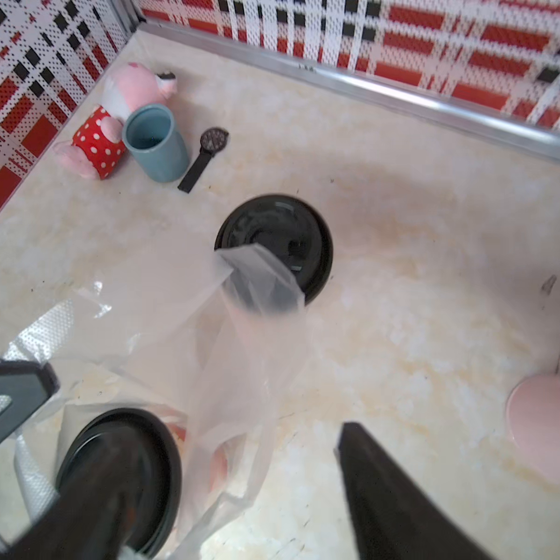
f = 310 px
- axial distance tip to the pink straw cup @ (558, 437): 112 mm.
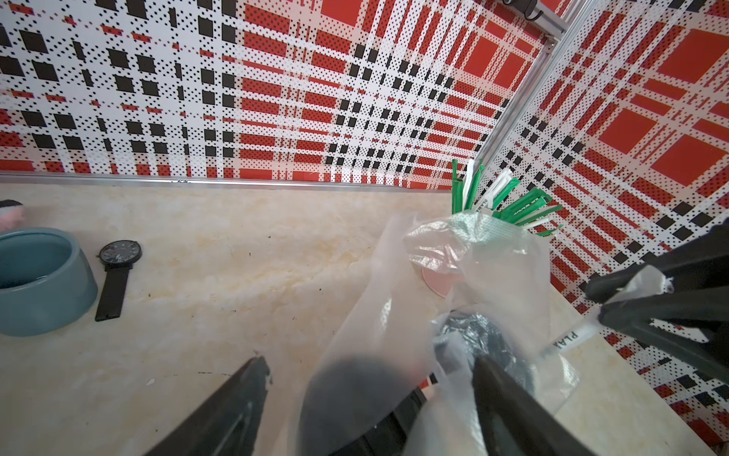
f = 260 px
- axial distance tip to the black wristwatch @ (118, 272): 201 mm.
